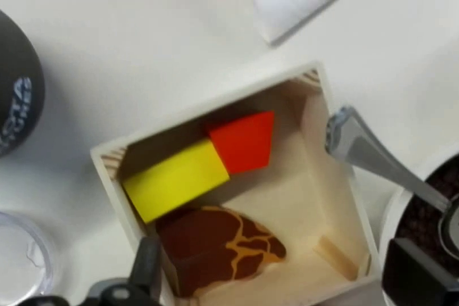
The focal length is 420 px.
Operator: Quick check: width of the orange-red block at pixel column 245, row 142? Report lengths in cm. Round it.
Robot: 3cm
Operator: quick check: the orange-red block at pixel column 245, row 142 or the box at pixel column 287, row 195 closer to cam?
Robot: the orange-red block
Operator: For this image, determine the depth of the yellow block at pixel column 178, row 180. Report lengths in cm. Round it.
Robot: 25cm
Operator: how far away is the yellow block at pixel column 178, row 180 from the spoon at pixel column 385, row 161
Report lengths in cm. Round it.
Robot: 12cm
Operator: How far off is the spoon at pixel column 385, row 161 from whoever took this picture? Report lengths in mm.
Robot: 223mm
